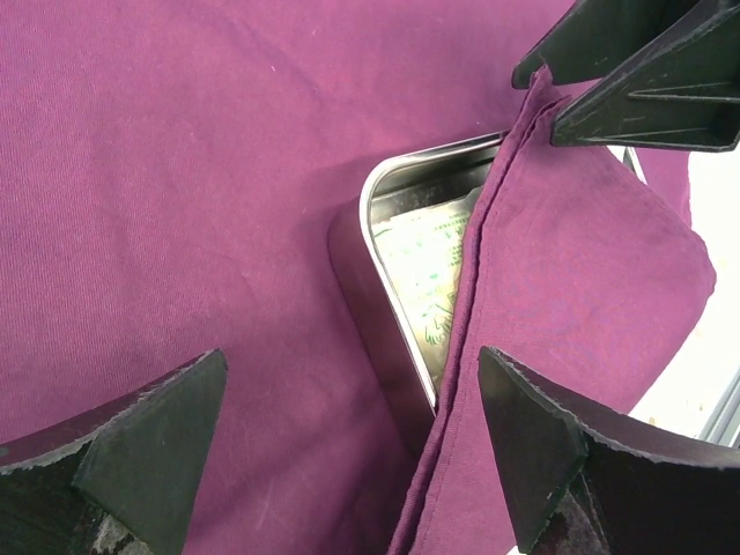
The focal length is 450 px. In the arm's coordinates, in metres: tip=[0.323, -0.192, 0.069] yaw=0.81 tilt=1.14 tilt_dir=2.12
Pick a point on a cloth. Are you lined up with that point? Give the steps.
Cloth: pixel (189, 139)
Going straight down, the gripper lands at: (290, 362)
Offset right in the image ≈ -0.052 m
Offset up in the image ≈ 0.090 m
Image right, in the arm's axes = (cos(yaw), sin(yaw)) = (cos(0.81), sin(0.81)) = (0.689, 0.724)
Image up, in the arm's axes = (-sin(yaw), cos(yaw)) = (-0.724, 0.689)
Move = offset right × image right + offset up × image up = -0.052 × (0.689, 0.724) + 0.090 × (-0.724, 0.689) = (-0.101, 0.024) m
New position = tip + move = (0.323, -0.192) + (-0.101, 0.024) = (0.222, -0.168) m
Length of the move = √((-0.101)² + 0.024²) = 0.104 m
Lined up (within 0.02 m)? 0.104 ≥ 0.02, so no
